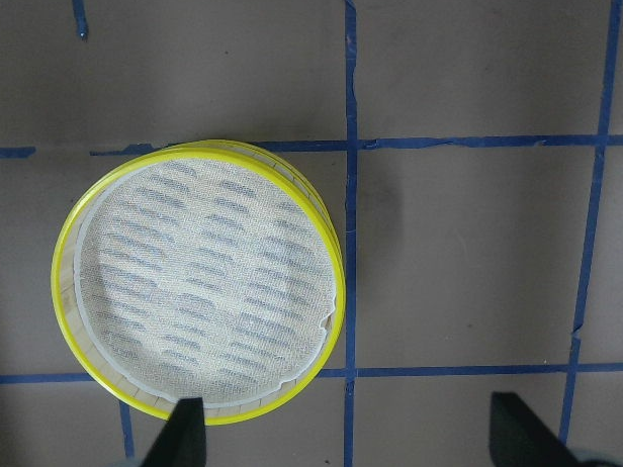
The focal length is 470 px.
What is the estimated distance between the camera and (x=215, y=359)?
15.70 inches

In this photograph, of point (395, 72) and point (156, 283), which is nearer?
point (156, 283)

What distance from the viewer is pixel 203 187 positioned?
1.205 ft

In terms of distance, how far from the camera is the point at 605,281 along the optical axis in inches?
18.73

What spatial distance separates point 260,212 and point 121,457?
0.352 meters

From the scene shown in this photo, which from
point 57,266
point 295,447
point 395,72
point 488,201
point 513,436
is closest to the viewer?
point 513,436

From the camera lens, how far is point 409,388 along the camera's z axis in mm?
503

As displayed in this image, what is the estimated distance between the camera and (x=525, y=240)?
1.527ft

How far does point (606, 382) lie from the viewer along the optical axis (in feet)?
1.646

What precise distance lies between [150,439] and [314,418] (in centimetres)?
18.3

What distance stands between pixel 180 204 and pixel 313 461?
333 millimetres

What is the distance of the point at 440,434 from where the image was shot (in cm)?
51.6

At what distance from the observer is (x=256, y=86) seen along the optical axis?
431 millimetres

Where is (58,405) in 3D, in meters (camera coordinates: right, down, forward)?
(-0.275, 0.188, 0.507)

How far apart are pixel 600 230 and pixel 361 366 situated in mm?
274

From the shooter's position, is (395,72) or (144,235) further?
(395,72)

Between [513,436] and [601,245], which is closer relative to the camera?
[513,436]

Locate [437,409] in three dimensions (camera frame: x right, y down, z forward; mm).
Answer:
(136, 191, 509)

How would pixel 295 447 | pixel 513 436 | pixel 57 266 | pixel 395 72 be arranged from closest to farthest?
pixel 513 436
pixel 57 266
pixel 395 72
pixel 295 447

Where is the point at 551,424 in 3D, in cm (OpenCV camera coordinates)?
(26.3, 20.9, 51.3)

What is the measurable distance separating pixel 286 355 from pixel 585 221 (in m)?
0.318

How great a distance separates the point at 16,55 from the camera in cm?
42.5

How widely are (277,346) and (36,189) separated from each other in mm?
280
